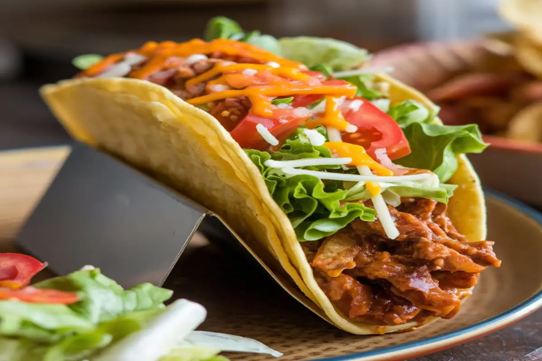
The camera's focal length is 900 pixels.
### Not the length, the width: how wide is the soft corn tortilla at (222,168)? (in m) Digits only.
0.063

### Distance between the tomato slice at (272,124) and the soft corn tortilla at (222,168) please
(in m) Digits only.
0.019

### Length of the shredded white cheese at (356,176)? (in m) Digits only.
0.039

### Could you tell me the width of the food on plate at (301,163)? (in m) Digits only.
0.064

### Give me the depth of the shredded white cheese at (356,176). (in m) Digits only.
0.233

